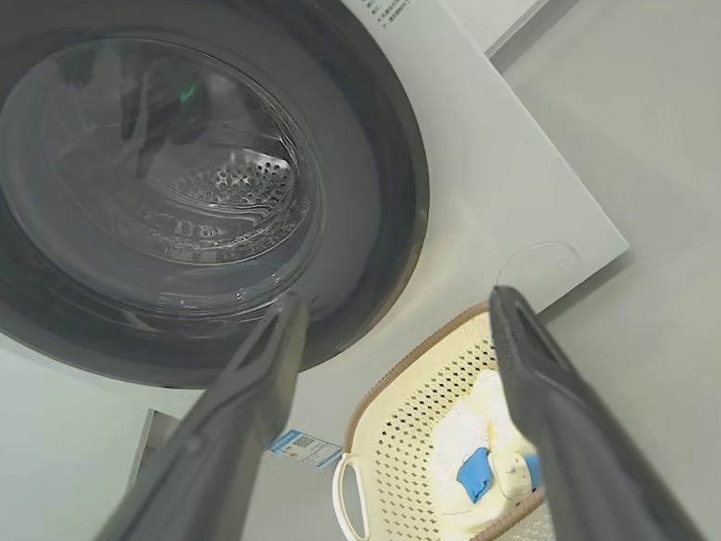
Input: Pixel (103, 39) and pixel (72, 173): which is further from the camera?
Output: pixel (72, 173)
Input: In this image, is pixel (85, 228) over 110 centimetres away from the camera?
Output: Nope.
Input: Estimate the distance between the camera and pixel (455, 360). (in cm)
Output: 56.6
Input: More than 80 centimetres between the camera and pixel (459, 281)?
Output: Nope.
Input: Quick one: pixel (72, 104) or pixel (256, 381), which is farther out from the camera?
Output: pixel (72, 104)
Input: What's the distance between pixel (103, 39) and pixel (256, 381) (cm)?
Output: 37.4
